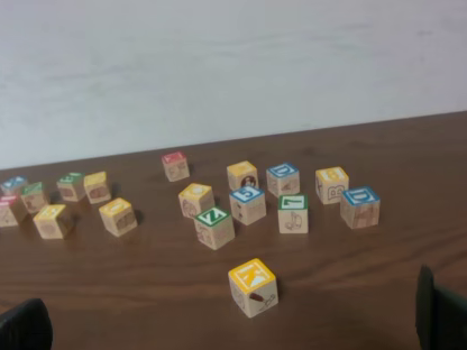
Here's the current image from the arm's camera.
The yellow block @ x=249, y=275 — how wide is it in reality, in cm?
I'd estimate 2.9 centimetres.
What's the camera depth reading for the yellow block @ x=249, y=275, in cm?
I'd estimate 30.6 centimetres.
